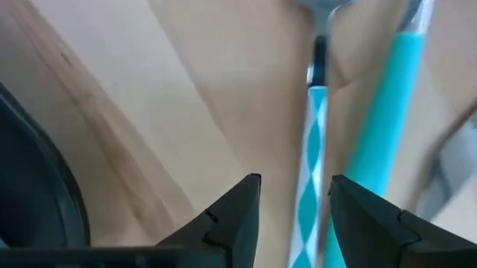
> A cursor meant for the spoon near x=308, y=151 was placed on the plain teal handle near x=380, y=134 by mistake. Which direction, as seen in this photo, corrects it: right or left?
left
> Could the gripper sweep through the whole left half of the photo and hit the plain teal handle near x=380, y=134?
no
